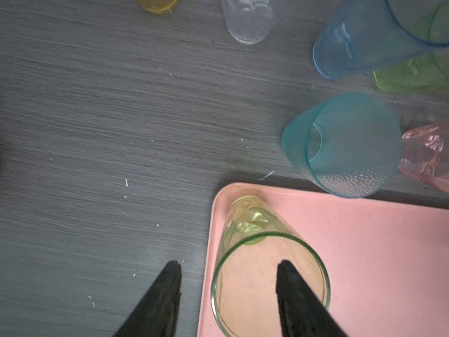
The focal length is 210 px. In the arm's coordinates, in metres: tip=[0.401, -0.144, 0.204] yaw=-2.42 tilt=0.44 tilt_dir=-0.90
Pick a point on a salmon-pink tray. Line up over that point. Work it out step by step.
Salmon-pink tray: pixel (406, 258)
Where the gripper would land: (220, 190)
Error right in the picture ≈ 0.257 m
Error up in the picture ≈ -0.093 m
Picture right, in the arm's axes = (cos(yaw), sin(yaw)) = (cos(-2.42), sin(-2.42)) = (-0.751, -0.661)
Picture up, in the arm's axes = (-sin(yaw), cos(yaw)) = (0.661, -0.751)
Move = error right × picture right + error up × picture up = 0.257 × (-0.751, -0.661) + (-0.093) × (0.661, -0.751) = (-0.254, -0.100) m
New position = tip + move = (0.401, -0.144) + (-0.254, -0.100) = (0.147, -0.244) m
Distance to move = √((-0.254)² + (-0.100)²) = 0.273 m
Lined up to begin with (within 0.02 m)? 0.273 ≥ 0.02, so no
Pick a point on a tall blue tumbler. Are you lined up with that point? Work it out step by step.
Tall blue tumbler: pixel (389, 25)
Where the gripper would land: (220, 190)
Error right in the picture ≈ 0.116 m
Error up in the picture ≈ 0.131 m
Picture right, in the arm's axes = (cos(yaw), sin(yaw)) = (cos(-2.42), sin(-2.42)) = (-0.751, -0.661)
Picture up, in the arm's axes = (-sin(yaw), cos(yaw)) = (0.661, -0.751)
Move = error right × picture right + error up × picture up = 0.116 × (-0.751, -0.661) + 0.131 × (0.661, -0.751) = (-0.001, -0.175) m
New position = tip + move = (0.401, -0.144) + (-0.001, -0.175) = (0.400, -0.319) m
Distance to move = √((-0.001)² + (-0.175)²) = 0.175 m
Lined up (within 0.02 m)? 0.175 ≥ 0.02, so no
